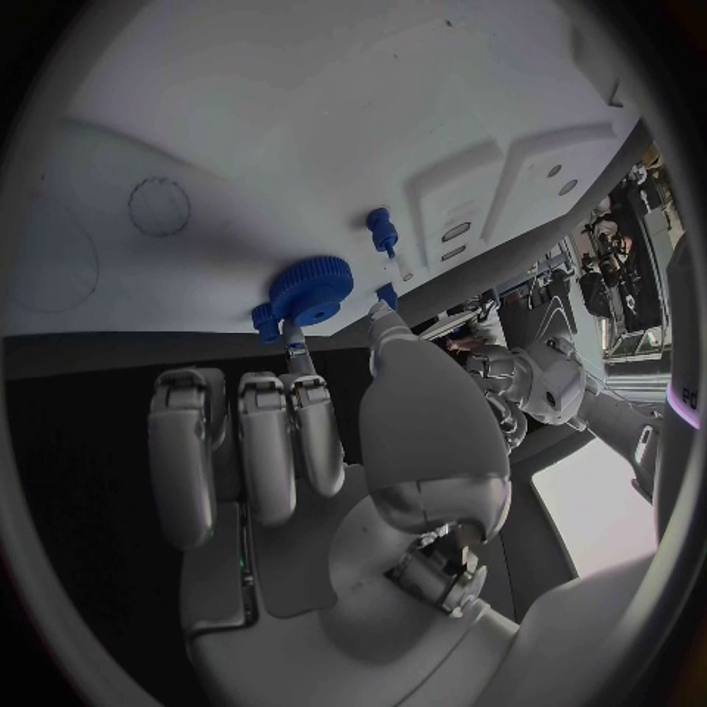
Question: what's the real distance the small blue peg @ [383, 227] to the point at [408, 149]
Give it in centimetres.
Answer: The actual distance between the small blue peg @ [383, 227] and the point at [408, 149] is close to 3.5 cm.

Question: What's the as-the-crow-flies distance from the gear @ [310, 287] to the point at [274, 236]? Give it in centimetres.
Answer: A straight line from the gear @ [310, 287] to the point at [274, 236] would be 3.8 cm long.

Question: Find the distance between the small blue peg @ [383, 227] and the camera. Give it in centimetres.
Answer: Measured from the camera, the small blue peg @ [383, 227] is 9.4 cm away.

Question: Which object, the gear @ [310, 287] or the point at [408, 149], has more distance to the camera?
Answer: As for the gear @ [310, 287] and the point at [408, 149], the farther away is the gear @ [310, 287].

Question: Depth estimate for the point at [212, 326], please. Give it in centimetres.
Answer: The point at [212, 326] lies at roughly 13.1 cm from the camera.

